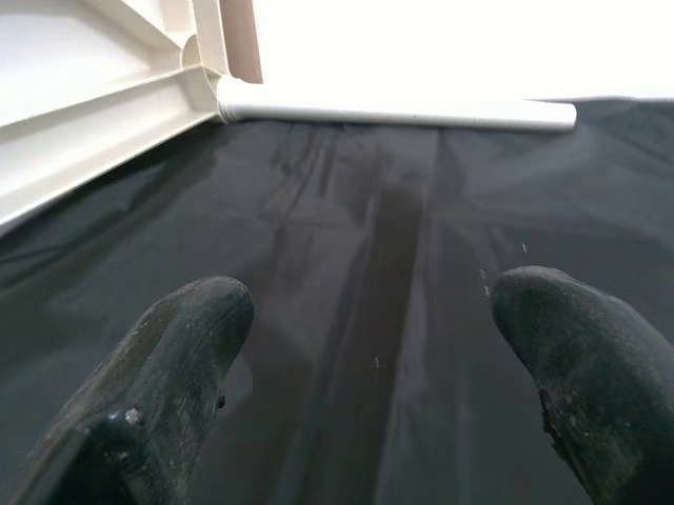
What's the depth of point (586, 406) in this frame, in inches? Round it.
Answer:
3 inches.
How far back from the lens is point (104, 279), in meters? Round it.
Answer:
0.25 meters.
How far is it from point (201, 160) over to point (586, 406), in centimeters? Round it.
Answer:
36 centimeters.
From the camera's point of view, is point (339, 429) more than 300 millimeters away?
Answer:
No.
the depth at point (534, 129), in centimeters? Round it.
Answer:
43 centimeters.
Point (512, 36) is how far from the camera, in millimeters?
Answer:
467 millimeters.
